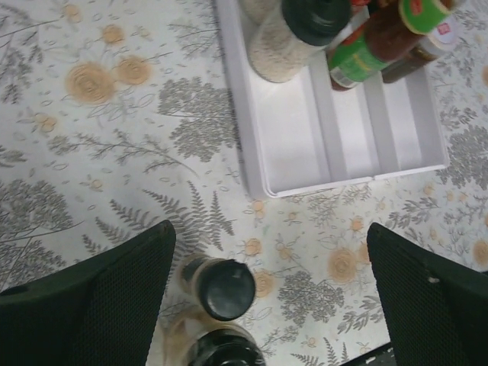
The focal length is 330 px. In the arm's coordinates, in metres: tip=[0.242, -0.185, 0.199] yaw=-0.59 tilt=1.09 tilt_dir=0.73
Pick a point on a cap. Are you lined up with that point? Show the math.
Cap: at (316, 18)
Spot straight below the gripper: (190, 234)
Gap right in the image ≈ 0.077 m
Gap up in the image ≈ 0.182 m
Image right, in the arm's axes = (cos(yaw), sin(yaw)) = (cos(-0.59), sin(-0.59)) = (0.831, -0.556)
Image up, in the arm's axes = (-sin(yaw), cos(yaw)) = (0.556, 0.831)
Move = gap right × image right + gap up × image up = 0.077 × (0.831, -0.556) + 0.182 × (0.556, 0.831) = (0.165, 0.108) m
Goal = tip + move = (0.242, -0.185) + (0.165, 0.108) = (0.407, -0.077) m
Distance to move = √(0.165² + 0.108²) = 0.197 m
Lined up (within 0.02 m)? 0.197 ≥ 0.02, so no
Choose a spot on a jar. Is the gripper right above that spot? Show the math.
Jar: at (438, 45)
Spot straight below the gripper: (190, 234)
Gap right in the image ≈ 0.242 m
Gap up in the image ≈ 0.209 m
Image right, in the arm's axes = (cos(yaw), sin(yaw)) = (cos(-0.59), sin(-0.59)) = (0.831, -0.556)
Image up, in the arm's axes = (-sin(yaw), cos(yaw)) = (0.556, 0.831)
Move = gap right × image right + gap up × image up = 0.242 × (0.831, -0.556) + 0.209 × (0.556, 0.831) = (0.317, 0.039) m
Goal = tip + move = (0.242, -0.185) + (0.317, 0.039) = (0.559, -0.146) m
Distance to move = √(0.317² + 0.039²) = 0.319 m
Lined up (within 0.02 m)? 0.319 ≥ 0.02, so no
